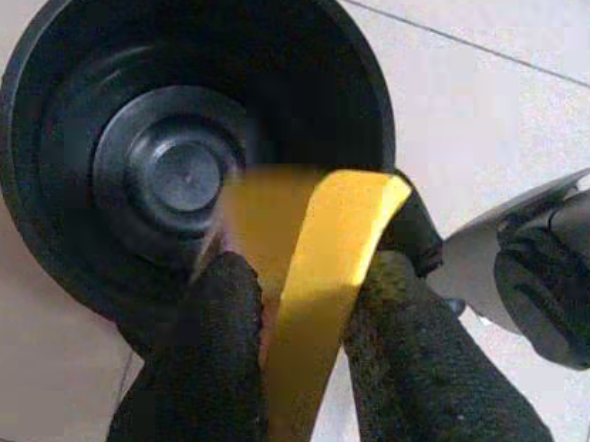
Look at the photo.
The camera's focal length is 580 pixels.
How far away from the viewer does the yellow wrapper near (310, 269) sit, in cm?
approx. 8.6 centimeters
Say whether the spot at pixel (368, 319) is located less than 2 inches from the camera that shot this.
no
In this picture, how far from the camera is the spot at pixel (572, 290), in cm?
approx. 28.0 centimeters
